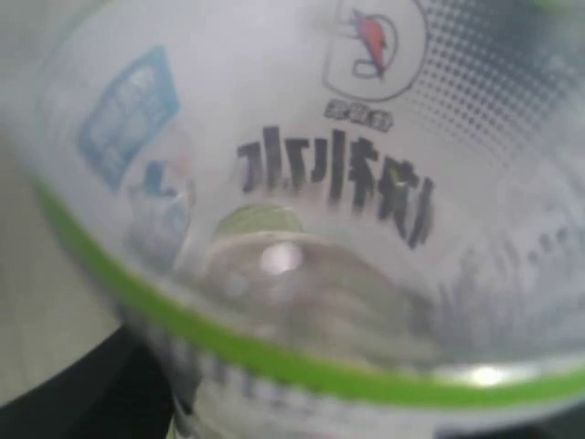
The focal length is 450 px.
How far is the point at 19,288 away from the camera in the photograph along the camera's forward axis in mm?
154

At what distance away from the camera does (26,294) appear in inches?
6.05

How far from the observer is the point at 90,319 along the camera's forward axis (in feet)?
0.514

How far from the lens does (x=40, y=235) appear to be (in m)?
0.168

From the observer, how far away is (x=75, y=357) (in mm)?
148

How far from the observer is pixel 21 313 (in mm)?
150

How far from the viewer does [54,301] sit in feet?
0.511

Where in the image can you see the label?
[347,173]

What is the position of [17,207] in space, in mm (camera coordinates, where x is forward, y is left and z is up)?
(171, 103, -2)

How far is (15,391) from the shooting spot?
0.136 metres

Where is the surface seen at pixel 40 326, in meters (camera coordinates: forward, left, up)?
(0.150, 0.082, -0.041)
